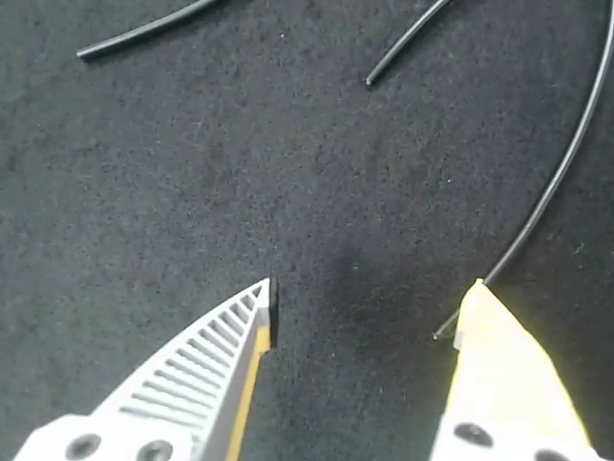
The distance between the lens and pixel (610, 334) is 14.0 cm.
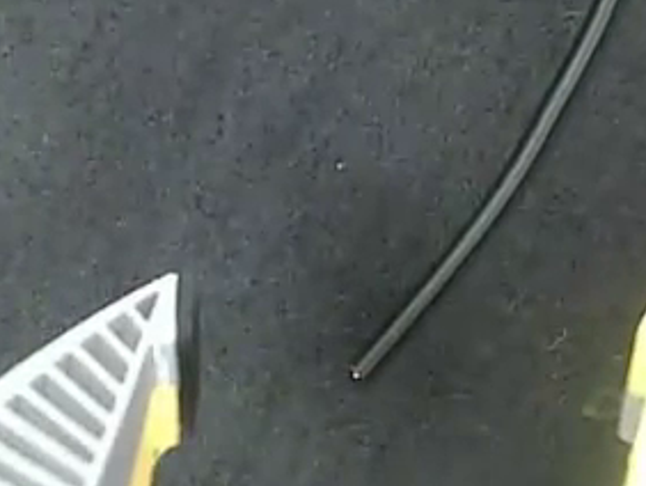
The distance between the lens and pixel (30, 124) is 15.8 cm.
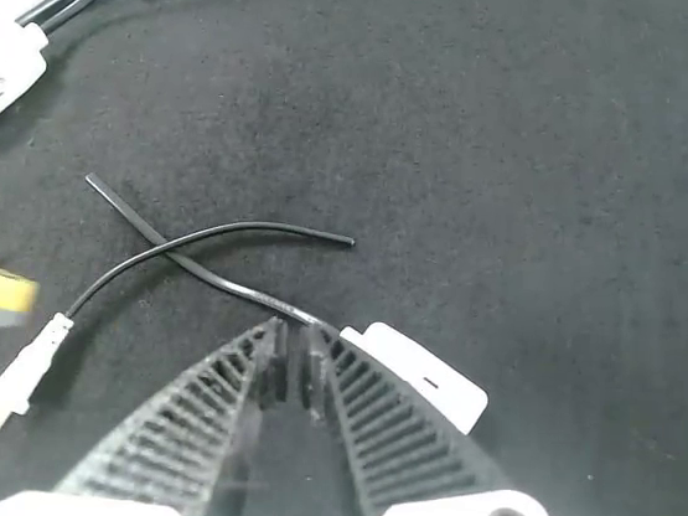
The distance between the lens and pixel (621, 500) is 19.6 cm.
